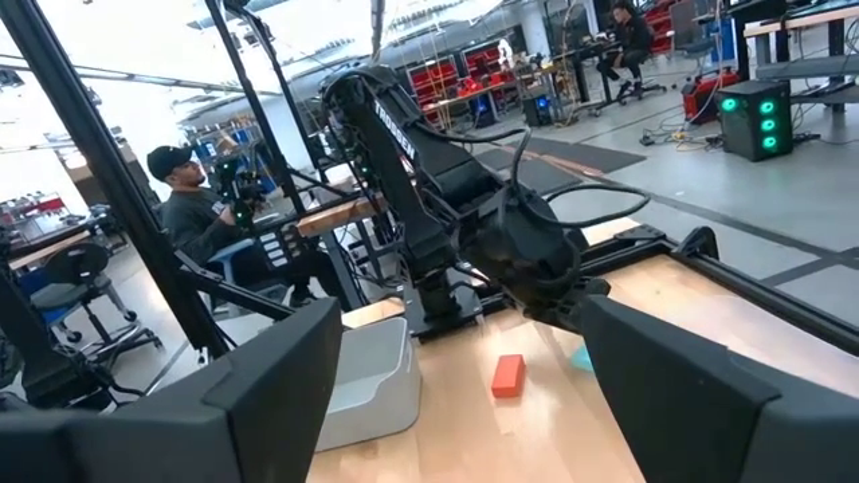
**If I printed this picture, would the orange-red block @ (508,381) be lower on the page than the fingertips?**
Yes.

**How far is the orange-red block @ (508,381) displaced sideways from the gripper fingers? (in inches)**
3.3 inches to the right or so.

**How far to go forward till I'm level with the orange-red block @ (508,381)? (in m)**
I'd say 0.324 metres.

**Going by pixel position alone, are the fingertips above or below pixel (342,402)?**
In the picture, the fingertips are above pixel (342,402).

